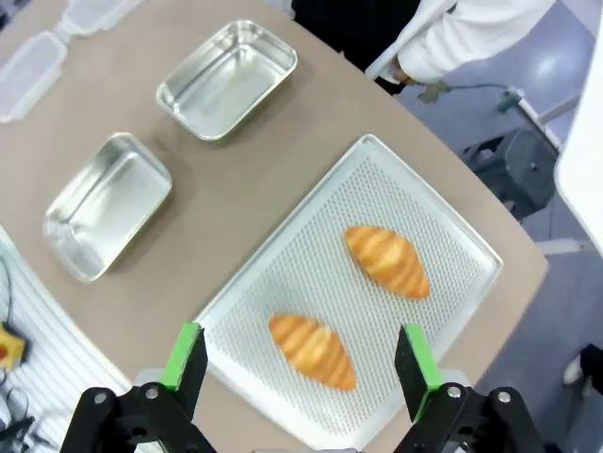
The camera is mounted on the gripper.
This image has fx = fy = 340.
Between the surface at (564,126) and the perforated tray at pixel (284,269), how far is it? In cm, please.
211.9 cm

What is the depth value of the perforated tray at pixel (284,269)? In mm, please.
464 mm

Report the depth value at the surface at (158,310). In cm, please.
44.2 cm

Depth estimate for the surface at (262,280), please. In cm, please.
46.0 cm

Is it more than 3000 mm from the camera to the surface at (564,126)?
no

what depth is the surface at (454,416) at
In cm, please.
8.0 cm

